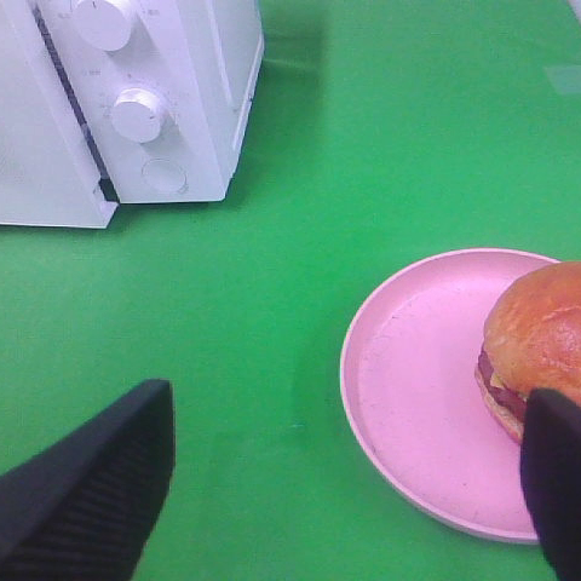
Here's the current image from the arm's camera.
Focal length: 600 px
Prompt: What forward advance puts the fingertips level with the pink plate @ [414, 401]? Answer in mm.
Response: approx. 228 mm

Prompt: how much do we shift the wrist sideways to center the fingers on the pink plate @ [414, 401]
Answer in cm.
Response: 4.3 cm to the right

